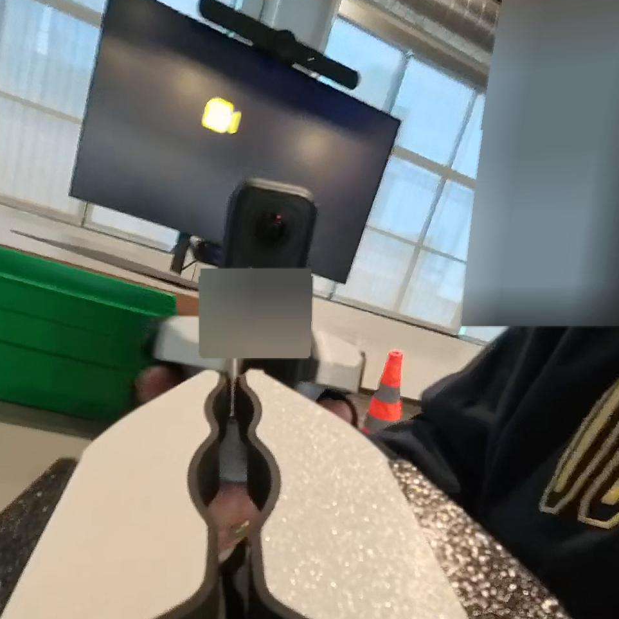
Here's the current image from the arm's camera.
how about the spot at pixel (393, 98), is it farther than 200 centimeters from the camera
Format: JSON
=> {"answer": true}
